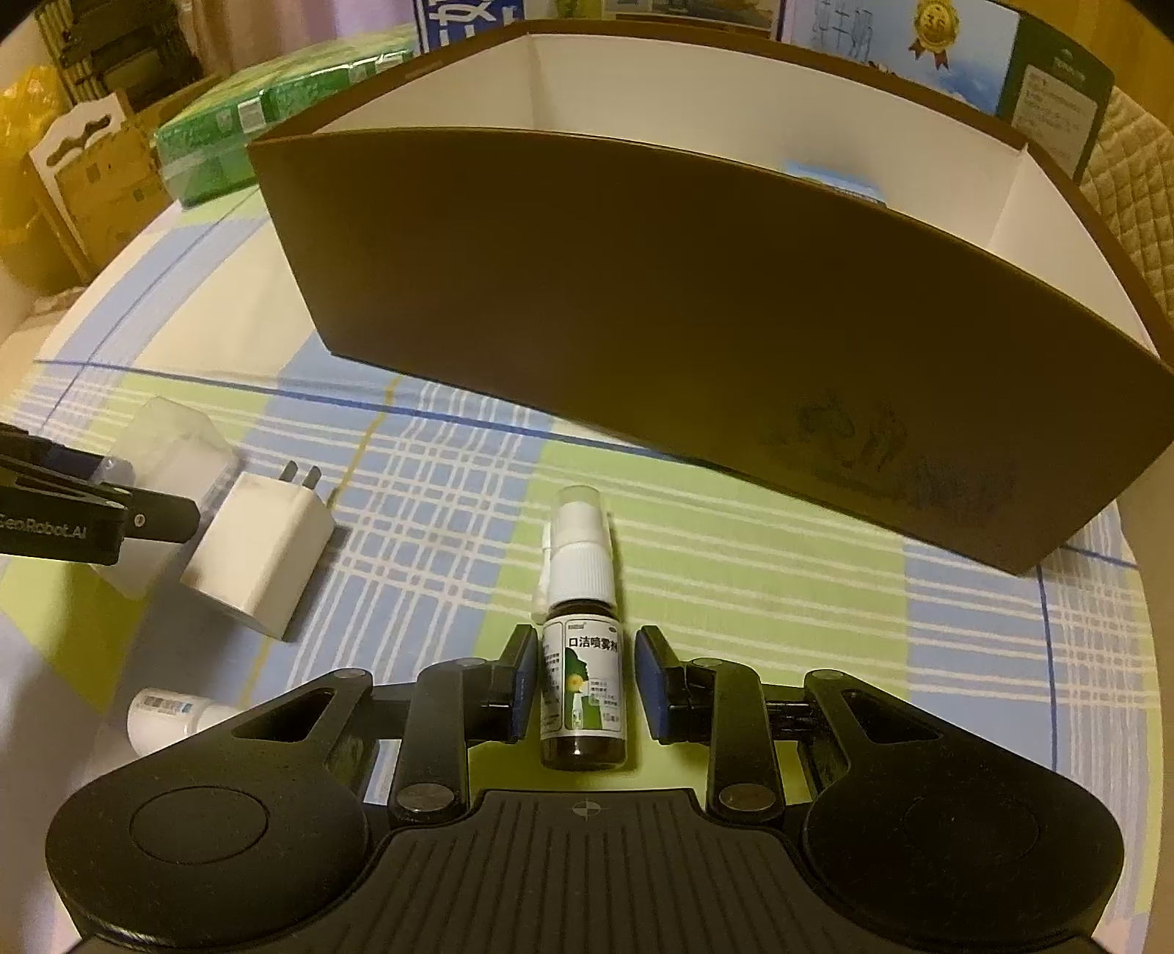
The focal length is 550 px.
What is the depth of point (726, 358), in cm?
15.9
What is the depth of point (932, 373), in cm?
12.8
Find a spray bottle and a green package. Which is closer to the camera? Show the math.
Spray bottle: at (585, 737), depth: about 12.1 cm
Green package: at (202, 150), depth: about 32.8 cm
Comparison: 12.1 < 32.8
Closer to the camera: spray bottle
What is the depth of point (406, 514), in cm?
19.9
